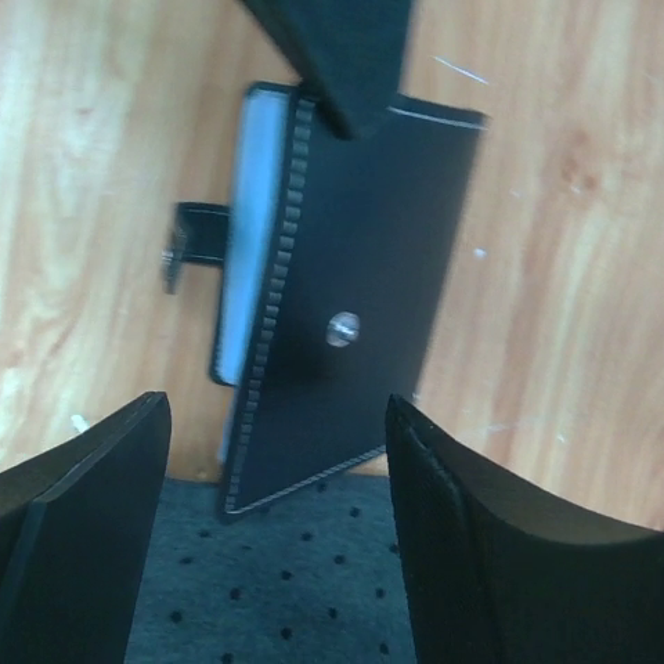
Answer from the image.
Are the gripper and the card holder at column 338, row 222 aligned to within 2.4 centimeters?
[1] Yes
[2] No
2
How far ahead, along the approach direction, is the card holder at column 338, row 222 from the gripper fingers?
1.1 centimeters
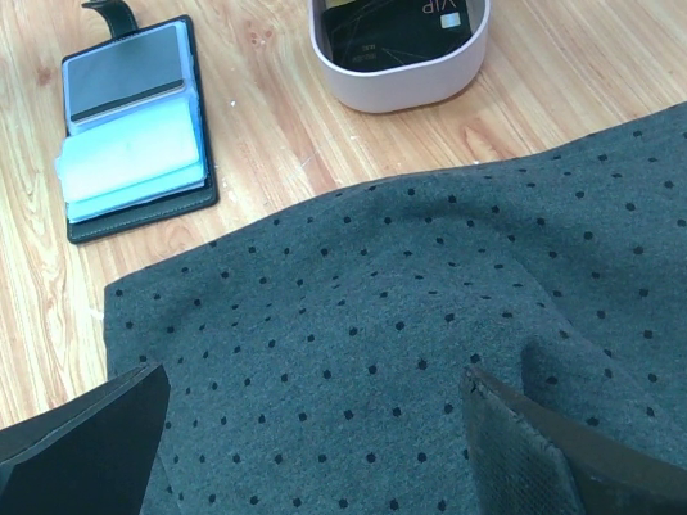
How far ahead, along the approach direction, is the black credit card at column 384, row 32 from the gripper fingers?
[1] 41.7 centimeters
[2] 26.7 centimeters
2
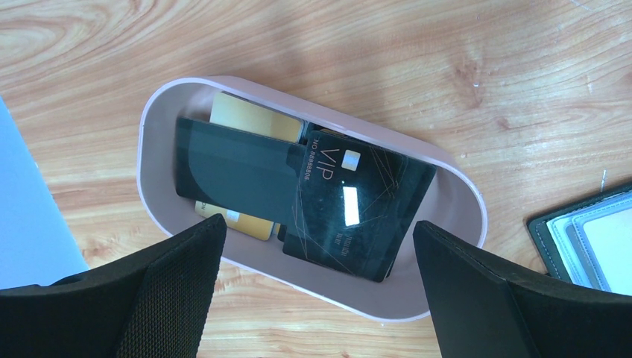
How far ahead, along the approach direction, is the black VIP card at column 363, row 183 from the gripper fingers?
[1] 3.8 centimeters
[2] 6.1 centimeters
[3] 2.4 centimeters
1
